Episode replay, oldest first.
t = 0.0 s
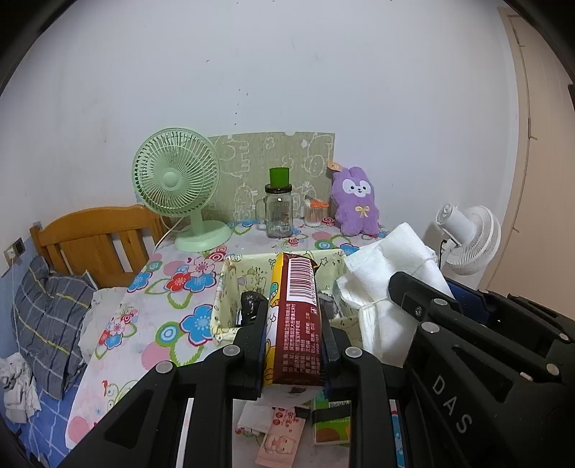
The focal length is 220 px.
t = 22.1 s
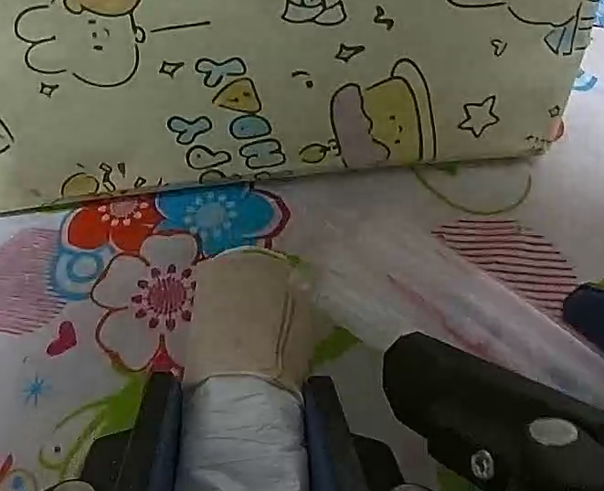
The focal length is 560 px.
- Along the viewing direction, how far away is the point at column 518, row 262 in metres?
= 0.161
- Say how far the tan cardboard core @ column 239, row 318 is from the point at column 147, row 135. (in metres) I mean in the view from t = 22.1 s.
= 0.060
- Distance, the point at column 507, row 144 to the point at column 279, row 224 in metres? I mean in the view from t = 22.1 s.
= 0.080
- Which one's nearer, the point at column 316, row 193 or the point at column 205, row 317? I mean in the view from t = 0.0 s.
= point at column 205, row 317
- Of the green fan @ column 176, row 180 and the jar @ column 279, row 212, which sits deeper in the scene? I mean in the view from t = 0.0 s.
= jar
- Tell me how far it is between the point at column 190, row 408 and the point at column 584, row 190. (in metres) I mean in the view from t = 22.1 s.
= 0.152
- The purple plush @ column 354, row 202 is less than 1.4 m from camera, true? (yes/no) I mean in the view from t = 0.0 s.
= Yes.
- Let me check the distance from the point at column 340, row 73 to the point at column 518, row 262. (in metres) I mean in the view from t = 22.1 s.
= 0.076
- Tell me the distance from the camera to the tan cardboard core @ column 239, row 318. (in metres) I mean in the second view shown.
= 0.123
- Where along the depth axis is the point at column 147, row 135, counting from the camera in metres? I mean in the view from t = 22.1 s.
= 0.148
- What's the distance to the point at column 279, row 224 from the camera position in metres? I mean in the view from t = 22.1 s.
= 0.167
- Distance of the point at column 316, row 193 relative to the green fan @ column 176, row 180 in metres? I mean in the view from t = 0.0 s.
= 0.447
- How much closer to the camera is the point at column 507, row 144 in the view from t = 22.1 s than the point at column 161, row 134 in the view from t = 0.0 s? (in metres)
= 0.192
